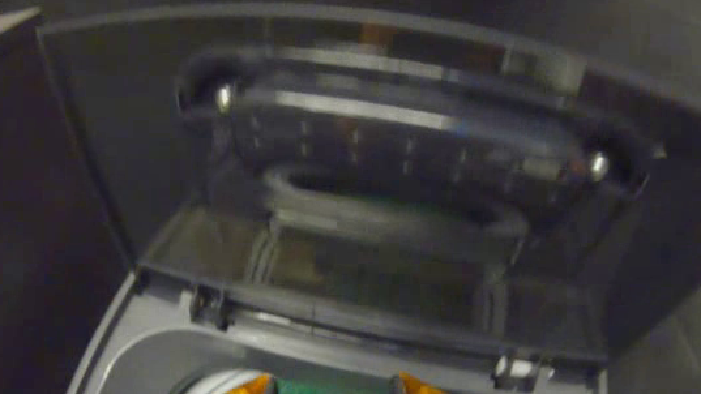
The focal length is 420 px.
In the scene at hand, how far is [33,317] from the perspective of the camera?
0.827 ft

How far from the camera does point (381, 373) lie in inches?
9.54

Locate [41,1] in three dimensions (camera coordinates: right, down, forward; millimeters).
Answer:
(-535, -402, 496)

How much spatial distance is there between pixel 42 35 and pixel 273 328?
0.25 m

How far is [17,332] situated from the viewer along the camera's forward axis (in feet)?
0.77

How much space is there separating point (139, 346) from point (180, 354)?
30 mm

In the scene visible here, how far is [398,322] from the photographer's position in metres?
0.25

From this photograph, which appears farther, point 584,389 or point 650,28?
point 650,28

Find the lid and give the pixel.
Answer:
[402,172]

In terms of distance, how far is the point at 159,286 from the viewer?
0.30 meters

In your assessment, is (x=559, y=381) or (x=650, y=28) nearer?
(x=559, y=381)

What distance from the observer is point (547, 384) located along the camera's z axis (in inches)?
9.72

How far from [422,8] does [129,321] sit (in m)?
0.53

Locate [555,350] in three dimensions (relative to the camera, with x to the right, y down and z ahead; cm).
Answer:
(13.8, 11.6, 24.0)

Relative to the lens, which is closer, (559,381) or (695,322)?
(559,381)

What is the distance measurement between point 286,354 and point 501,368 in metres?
0.14

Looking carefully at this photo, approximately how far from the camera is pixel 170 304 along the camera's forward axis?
287 millimetres

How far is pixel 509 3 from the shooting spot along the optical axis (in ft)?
1.57

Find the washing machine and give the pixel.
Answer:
(128, 381)
